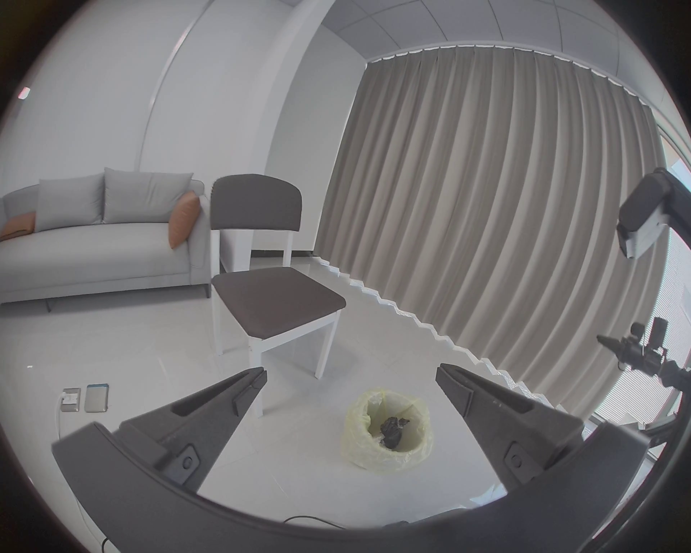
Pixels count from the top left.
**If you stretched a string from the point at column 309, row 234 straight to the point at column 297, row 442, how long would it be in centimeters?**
Approx. 203.4 cm.

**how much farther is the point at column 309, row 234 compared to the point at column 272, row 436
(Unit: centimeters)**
Approx. 168.6 cm.

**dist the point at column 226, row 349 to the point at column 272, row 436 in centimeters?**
Approx. 53.2 cm.

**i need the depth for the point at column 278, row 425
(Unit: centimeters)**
Approx. 56.6 cm.

